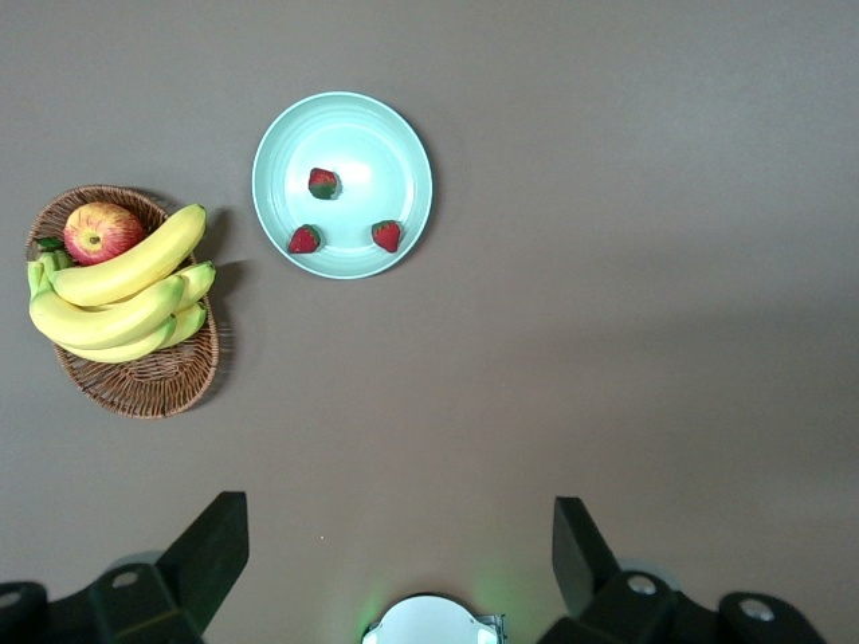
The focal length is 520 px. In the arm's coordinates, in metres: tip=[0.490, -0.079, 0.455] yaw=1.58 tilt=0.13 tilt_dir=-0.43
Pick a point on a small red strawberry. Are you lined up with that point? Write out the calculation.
Small red strawberry: at (385, 231)
Spot straight below the gripper: (445, 302)
Gap right in the image ≈ -0.062 m
Gap up in the image ≈ 0.084 m
Image right, in the arm's axes = (cos(yaw), sin(yaw)) = (cos(1.58), sin(1.58)) = (-0.009, 1.000)
Image up, in the arm's axes = (-sin(yaw), cos(yaw)) = (-1.000, -0.009)
Move = gap right × image right + gap up × image up = -0.062 × (-0.009, 1.000) + 0.084 × (-1.000, -0.009) = (-0.083, -0.063) m
Goal = tip + move = (0.490, -0.079) + (-0.083, -0.063) = (0.407, -0.142) m
Length of the move = √((-0.083)² + (-0.063)²) = 0.104 m
Lined up (within 0.02 m)? 0.104 ≥ 0.02, so no
